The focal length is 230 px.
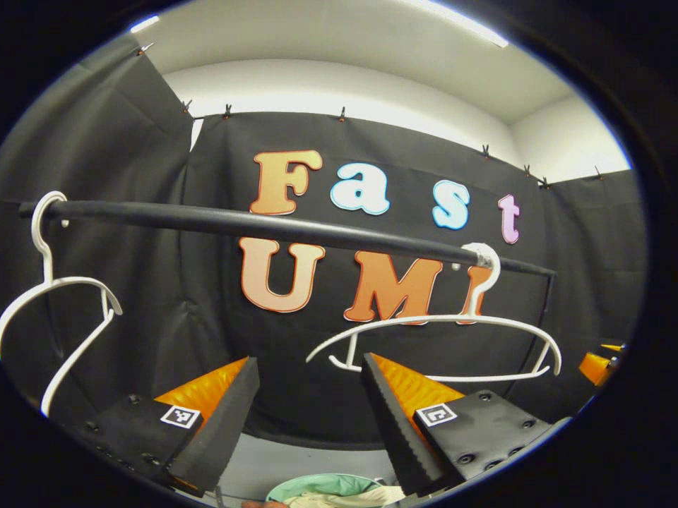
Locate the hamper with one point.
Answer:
[320,484]

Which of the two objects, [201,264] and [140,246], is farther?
[201,264]

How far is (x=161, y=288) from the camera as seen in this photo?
69.6cm

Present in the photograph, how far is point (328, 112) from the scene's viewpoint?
94.0 cm

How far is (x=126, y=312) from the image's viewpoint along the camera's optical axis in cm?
49.8

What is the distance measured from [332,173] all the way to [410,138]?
18.84 inches

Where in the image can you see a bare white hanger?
(436,342)

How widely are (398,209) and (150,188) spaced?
1022 millimetres

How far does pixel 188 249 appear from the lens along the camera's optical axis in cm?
83.8

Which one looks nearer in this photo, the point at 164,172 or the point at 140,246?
the point at 140,246

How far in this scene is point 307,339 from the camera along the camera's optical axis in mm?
894

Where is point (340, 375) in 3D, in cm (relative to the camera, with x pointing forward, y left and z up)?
(89.4, -2.6, -62.9)

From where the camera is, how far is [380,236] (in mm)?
195

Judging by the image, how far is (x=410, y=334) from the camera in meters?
0.908

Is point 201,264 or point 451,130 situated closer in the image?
point 201,264

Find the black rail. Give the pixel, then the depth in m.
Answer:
(253, 224), 0.155 m

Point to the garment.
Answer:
(345,503)

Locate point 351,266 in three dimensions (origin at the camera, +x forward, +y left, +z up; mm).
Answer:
(888, -50, -55)

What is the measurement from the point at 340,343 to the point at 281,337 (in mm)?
254

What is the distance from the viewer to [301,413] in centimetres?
89.3

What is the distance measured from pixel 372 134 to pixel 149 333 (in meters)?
1.404
